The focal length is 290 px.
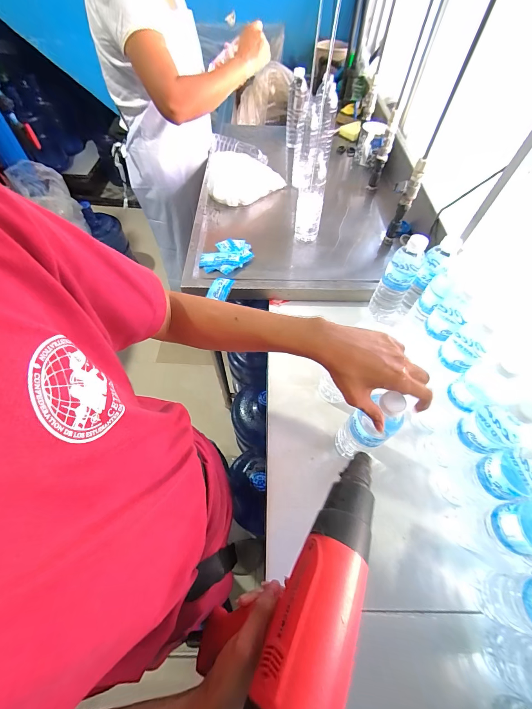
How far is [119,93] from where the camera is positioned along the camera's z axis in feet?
2.73

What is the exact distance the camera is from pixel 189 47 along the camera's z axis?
86.9 centimetres

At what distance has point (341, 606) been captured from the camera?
25.4 cm

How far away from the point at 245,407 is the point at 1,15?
7.354 feet

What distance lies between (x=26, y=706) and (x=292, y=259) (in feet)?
2.46

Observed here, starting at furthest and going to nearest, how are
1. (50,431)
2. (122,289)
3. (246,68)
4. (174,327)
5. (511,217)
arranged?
(246,68) > (511,217) > (174,327) > (122,289) > (50,431)

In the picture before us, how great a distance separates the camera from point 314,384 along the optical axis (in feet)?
1.94

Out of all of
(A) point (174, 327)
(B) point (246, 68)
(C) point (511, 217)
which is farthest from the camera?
(B) point (246, 68)

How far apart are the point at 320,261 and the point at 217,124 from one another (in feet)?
4.18

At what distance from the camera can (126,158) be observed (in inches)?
37.14

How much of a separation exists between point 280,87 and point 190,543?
1717mm

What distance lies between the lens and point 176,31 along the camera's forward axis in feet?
2.73

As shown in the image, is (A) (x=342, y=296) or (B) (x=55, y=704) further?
(A) (x=342, y=296)

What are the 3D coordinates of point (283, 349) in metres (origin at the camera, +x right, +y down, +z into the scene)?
(0.021, -0.006, 0.346)

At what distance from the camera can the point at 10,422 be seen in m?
0.16

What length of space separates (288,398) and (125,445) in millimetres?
364

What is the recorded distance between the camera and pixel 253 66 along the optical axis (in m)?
0.76

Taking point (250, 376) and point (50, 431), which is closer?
point (50, 431)

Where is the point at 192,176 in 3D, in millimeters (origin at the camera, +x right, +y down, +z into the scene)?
(-257, -621, 1000)

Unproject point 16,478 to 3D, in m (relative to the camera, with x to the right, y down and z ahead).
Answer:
(-0.140, 0.070, 0.161)

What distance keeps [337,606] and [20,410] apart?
0.963ft

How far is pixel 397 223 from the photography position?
723 millimetres

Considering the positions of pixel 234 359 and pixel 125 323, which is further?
pixel 234 359
